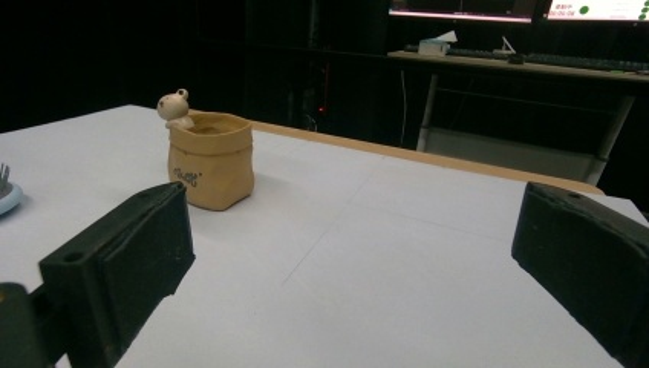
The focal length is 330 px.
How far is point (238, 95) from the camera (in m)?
1.474
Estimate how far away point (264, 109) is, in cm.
157.7
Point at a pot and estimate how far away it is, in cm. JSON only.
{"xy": [208, 161], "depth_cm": 29.7}
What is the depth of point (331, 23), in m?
1.954
